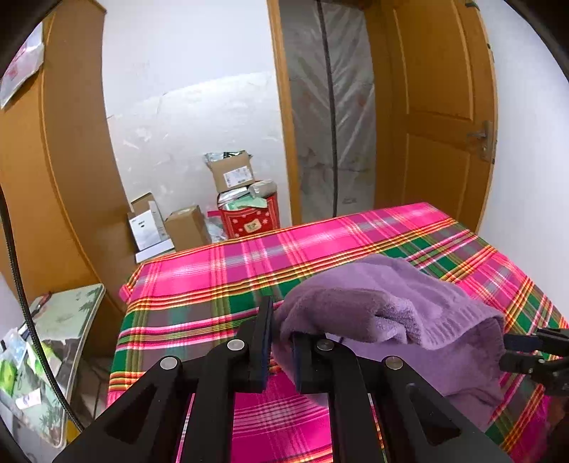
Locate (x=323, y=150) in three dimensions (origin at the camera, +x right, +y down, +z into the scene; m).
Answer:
(0.273, -0.643, 1.411)

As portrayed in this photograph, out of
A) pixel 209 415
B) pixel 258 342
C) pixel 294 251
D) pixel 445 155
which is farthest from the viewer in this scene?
pixel 445 155

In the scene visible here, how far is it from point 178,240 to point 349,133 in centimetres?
130.9

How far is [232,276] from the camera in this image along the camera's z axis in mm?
353

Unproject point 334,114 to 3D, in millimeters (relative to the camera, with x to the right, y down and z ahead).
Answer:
(348, -884, 1294)

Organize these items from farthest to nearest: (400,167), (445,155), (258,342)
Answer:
1. (400,167)
2. (445,155)
3. (258,342)

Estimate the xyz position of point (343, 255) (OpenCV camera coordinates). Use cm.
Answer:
(10.4, 2.0, 37.2)

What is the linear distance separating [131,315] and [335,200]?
1571 millimetres

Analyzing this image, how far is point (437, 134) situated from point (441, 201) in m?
0.373

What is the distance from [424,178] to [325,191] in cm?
73.0

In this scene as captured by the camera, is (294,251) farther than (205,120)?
No

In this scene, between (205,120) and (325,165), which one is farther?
(325,165)

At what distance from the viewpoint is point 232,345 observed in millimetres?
76

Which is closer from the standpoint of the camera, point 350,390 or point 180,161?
point 350,390

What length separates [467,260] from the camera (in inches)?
12.41

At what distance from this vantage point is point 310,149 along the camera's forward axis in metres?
1.383

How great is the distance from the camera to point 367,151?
1.497 metres

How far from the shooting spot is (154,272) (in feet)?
1.235

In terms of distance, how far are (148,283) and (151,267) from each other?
5.5cm

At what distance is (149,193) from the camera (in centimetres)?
106.6

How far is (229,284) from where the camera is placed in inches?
13.29

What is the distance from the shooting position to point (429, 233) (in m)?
0.403

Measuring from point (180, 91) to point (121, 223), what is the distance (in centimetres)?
73.4
